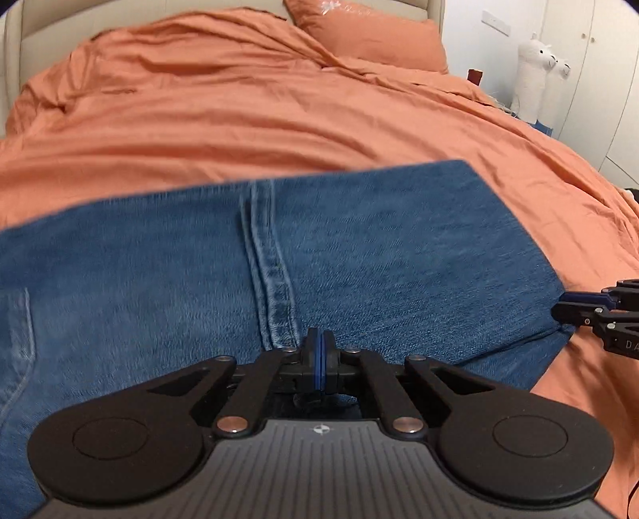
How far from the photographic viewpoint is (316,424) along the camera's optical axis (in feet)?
0.20

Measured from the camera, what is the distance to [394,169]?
0.990ft

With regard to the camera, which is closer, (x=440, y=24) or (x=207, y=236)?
(x=207, y=236)

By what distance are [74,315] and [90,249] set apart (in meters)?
0.07

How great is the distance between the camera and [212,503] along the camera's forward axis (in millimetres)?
36

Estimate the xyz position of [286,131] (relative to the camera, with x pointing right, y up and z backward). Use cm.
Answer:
(-4.9, 18.1, -37.3)

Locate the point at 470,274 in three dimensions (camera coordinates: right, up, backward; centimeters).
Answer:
(11.5, -0.7, -21.3)

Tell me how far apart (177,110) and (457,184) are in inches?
18.24

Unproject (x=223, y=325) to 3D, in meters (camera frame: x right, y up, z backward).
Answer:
(-0.054, -0.033, -0.154)

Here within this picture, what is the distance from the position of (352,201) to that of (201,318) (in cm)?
16.2

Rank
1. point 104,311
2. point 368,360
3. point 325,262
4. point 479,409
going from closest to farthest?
1. point 479,409
2. point 368,360
3. point 104,311
4. point 325,262

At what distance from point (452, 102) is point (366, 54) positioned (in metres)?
0.45

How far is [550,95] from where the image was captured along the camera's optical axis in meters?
1.27

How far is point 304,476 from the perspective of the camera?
0.05 metres

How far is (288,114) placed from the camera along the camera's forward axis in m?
0.43

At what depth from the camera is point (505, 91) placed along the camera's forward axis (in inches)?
62.56

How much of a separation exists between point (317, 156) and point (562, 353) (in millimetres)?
316

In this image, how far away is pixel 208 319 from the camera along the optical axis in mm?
154

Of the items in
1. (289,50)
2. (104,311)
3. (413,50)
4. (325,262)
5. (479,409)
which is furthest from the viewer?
(413,50)

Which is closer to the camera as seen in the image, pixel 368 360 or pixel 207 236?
pixel 368 360

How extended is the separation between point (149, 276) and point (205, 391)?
12.5 cm

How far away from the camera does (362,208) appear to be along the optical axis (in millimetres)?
252

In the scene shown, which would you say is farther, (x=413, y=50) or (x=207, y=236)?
(x=413, y=50)
